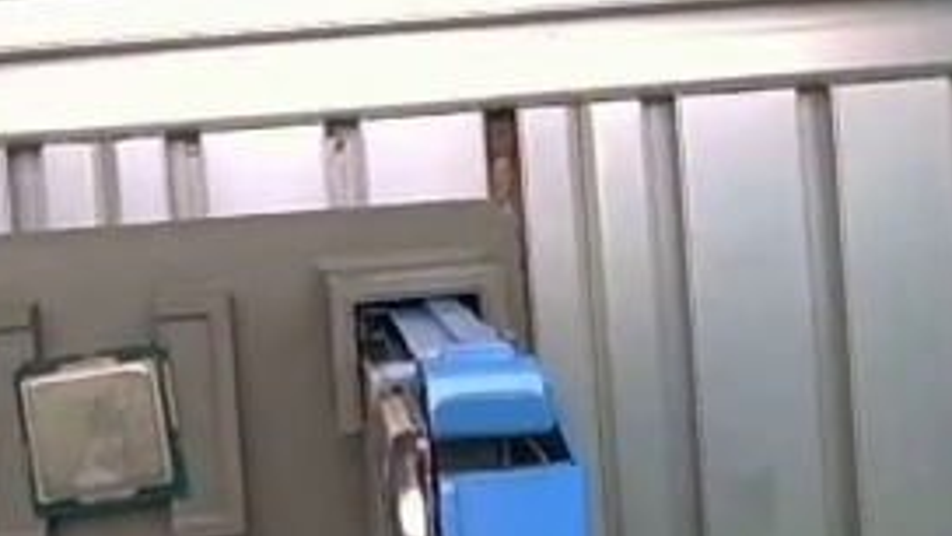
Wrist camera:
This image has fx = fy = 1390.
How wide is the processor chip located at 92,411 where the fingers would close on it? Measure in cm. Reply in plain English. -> Width-wise, the processor chip located at 92,411 comes in at 3.5 centimeters.
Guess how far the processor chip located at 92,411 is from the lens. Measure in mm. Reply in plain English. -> Relative to the camera, the processor chip located at 92,411 sits at a depth of 327 millimeters.
